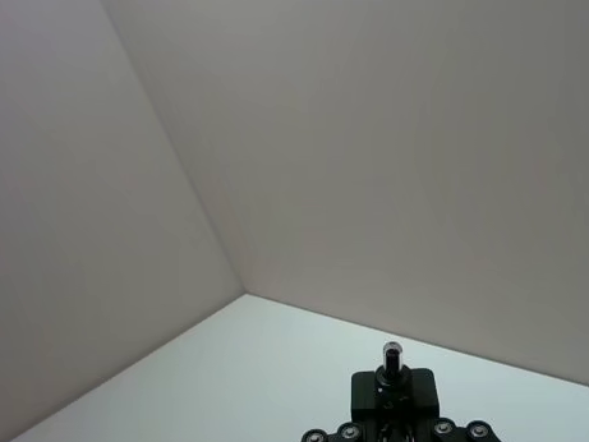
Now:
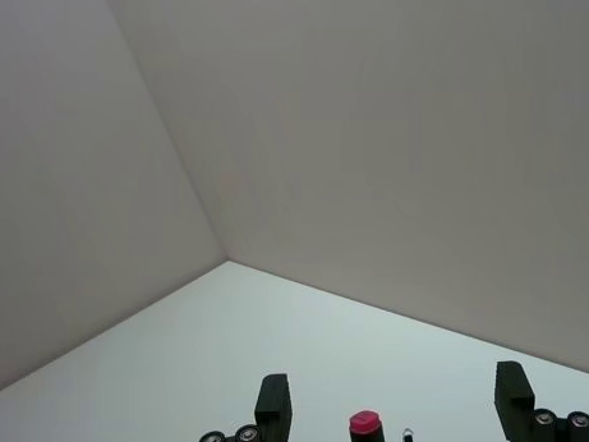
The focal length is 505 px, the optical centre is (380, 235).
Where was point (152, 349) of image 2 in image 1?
[178, 382]
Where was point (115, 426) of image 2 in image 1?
out of view
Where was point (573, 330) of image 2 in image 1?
[576, 347]
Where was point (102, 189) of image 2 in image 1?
[128, 231]
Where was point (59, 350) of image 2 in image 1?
[89, 386]
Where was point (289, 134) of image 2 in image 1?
[302, 173]
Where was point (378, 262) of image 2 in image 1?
[390, 290]
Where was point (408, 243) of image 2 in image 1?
[417, 271]
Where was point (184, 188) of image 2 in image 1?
[203, 226]
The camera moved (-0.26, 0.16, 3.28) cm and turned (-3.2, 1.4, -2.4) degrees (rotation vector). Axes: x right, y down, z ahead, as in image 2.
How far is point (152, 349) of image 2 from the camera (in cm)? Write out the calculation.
Match in image 1: (178, 382)
Lens distortion: small
Corrected for the turn = (178, 382) rotated by (3.2, -1.4, 2.4) degrees = (161, 344)
Disparity in x = 161 - 152 = 9 px, too small to triangulate
Depth by eye: about 67.4 cm
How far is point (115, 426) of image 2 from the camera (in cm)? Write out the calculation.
Match in image 1: out of view, so can't triangulate
Depth by eye: about 55.9 cm
